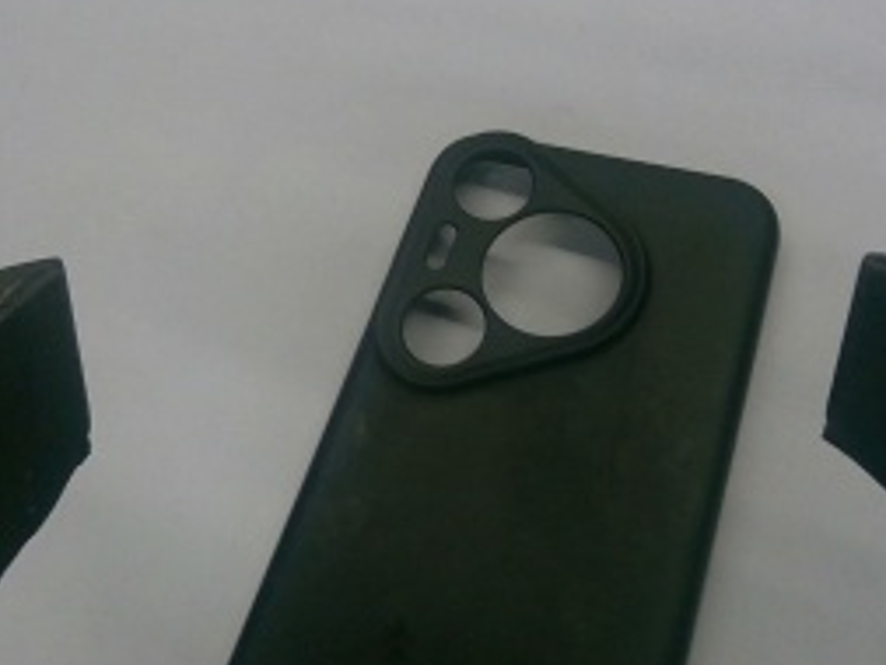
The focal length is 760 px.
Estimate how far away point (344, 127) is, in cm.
20.3
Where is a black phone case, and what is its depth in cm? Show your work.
Location: (481, 582)
Opposite edges: (334, 416), (720, 502)
Span in pixels = √((720 − 334)² + (502 − 416)²) = 395 px
Physical span ≈ 7.5 cm
Distance from the camera = focal length × physical span / span in pixels = 760 × 7.5 / 395 = 14.4 cm
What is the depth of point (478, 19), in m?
0.21
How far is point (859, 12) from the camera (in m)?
0.18
